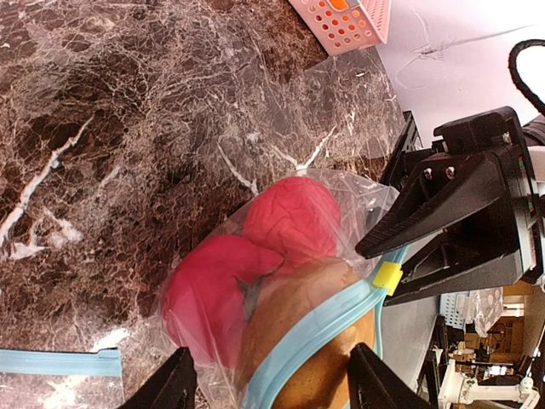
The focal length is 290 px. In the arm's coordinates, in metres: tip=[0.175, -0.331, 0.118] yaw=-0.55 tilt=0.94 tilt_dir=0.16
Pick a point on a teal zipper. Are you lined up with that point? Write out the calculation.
Teal zipper: pixel (65, 366)
Going straight down, the gripper lands at: (272, 360)
Gap right in the picture ≈ -0.058 m
Gap up in the picture ≈ -0.031 m
Picture right, in the arm's axes = (cos(yaw), sin(yaw)) = (cos(-0.55), sin(-0.55)) = (0.853, -0.523)
Picture up, in the arm's axes = (-sin(yaw), cos(yaw)) = (0.523, 0.853)
Move = gap right × picture right + gap up × picture up = -0.058 × (0.853, -0.523) + (-0.031) × (0.523, 0.853) = (-0.066, 0.004) m
Target = tip + move = (0.175, -0.331) + (-0.066, 0.004) = (0.109, -0.327) m
Distance to move = √((-0.066)² + 0.004²) = 0.066 m
Lined up (within 0.02 m)? 0.066 ≥ 0.02, so no
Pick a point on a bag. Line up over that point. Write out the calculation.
Bag: pixel (271, 302)
Going straight down, the gripper lands at: (272, 360)
Gap right in the picture ≈ 0.011 m
Gap up in the picture ≈ 0.018 m
Picture right, in the arm's axes = (cos(yaw), sin(yaw)) = (cos(-0.55), sin(-0.55)) = (0.853, -0.523)
Picture up, in the arm's axes = (-sin(yaw), cos(yaw)) = (0.523, 0.853)
Move = gap right × picture right + gap up × picture up = 0.011 × (0.853, -0.523) + 0.018 × (0.523, 0.853) = (0.019, 0.010) m
Target = tip + move = (0.175, -0.331) + (0.019, 0.010) = (0.194, -0.321) m
Distance to move = √(0.019² + 0.010²) = 0.021 m
Already lined up (within 0.02 m)? 0.021 ≥ 0.02, so no
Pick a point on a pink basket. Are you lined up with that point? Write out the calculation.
Pink basket: pixel (345, 25)
Going straight down, the gripper lands at: (272, 360)
Gap right in the picture ≈ 0.193 m
Gap up in the picture ≈ 0.299 m
Picture right, in the arm's axes = (cos(yaw), sin(yaw)) = (cos(-0.55), sin(-0.55)) = (0.853, -0.523)
Picture up, in the arm's axes = (-sin(yaw), cos(yaw)) = (0.523, 0.853)
Move = gap right × picture right + gap up × picture up = 0.193 × (0.853, -0.523) + 0.299 × (0.523, 0.853) = (0.321, 0.154) m
Target = tip + move = (0.175, -0.331) + (0.321, 0.154) = (0.496, -0.177) m
Distance to move = √(0.321² + 0.154²) = 0.356 m
Lined up (within 0.02 m)? 0.356 ≥ 0.02, so no
